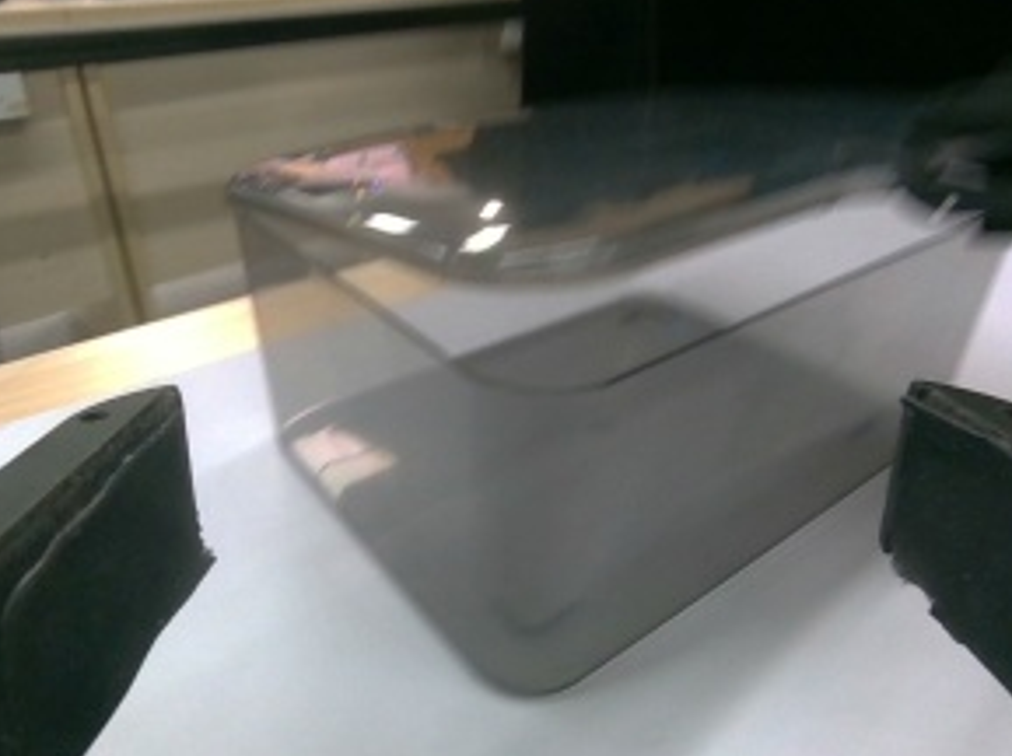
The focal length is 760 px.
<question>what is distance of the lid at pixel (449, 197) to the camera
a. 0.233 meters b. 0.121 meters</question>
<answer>a</answer>
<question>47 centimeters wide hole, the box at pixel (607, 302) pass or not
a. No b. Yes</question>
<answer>b</answer>
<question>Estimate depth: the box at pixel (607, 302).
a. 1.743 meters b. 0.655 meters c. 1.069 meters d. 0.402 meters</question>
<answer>d</answer>
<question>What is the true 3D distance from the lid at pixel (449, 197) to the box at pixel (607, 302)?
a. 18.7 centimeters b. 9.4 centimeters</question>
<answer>a</answer>
